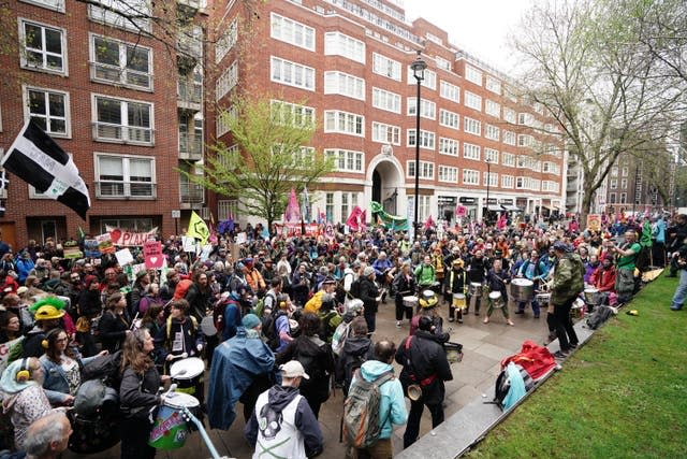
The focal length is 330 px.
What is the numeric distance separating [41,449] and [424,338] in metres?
3.55

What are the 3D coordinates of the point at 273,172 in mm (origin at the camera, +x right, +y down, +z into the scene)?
(-4114, -3329, 19453)

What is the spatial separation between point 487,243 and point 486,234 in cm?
644

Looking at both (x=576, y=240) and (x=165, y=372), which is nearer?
(x=165, y=372)

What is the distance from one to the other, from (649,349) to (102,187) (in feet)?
80.7

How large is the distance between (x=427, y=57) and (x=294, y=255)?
105 feet

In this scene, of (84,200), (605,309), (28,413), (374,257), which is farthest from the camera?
(374,257)

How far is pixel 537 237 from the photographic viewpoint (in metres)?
15.9

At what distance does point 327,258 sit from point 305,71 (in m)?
18.8

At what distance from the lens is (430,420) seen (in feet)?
16.0

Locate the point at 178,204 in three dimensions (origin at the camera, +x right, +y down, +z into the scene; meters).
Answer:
(-11.11, -1.66, 22.42)

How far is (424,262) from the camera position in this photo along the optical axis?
9156mm

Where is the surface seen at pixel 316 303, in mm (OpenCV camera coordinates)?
(-492, 1332, 5980)

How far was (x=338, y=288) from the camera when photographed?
8.57 metres

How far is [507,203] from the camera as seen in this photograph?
160 feet

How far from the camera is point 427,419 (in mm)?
4895

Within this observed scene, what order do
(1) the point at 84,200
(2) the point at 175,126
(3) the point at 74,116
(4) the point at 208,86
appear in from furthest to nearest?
1. (2) the point at 175,126
2. (3) the point at 74,116
3. (4) the point at 208,86
4. (1) the point at 84,200

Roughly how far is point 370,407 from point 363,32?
32114 mm

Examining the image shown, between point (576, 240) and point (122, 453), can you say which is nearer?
point (122, 453)

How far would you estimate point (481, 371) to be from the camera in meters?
6.26

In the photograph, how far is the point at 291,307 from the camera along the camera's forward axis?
6582 mm

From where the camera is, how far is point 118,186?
66.6 ft

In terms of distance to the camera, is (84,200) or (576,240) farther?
(576,240)
